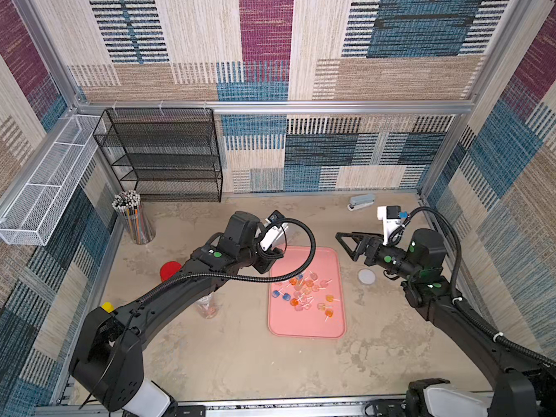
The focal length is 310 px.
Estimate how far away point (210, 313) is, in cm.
89.9
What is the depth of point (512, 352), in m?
0.464
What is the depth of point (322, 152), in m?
1.136
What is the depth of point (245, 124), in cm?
104.1
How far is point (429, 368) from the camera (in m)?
0.830
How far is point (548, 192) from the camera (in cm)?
72.4
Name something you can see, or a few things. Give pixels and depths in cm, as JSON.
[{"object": "white jar lid", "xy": [365, 275], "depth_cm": 100.5}, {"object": "cup of coloured pencils", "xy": [129, 203], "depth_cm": 95.9}, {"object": "black wire shelf rack", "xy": [161, 154], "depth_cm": 112.5}, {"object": "white wire mesh basket", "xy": [73, 144], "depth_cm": 89.4}]
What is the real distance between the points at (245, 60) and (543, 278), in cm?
93.0
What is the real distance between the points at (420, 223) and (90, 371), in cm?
109.4
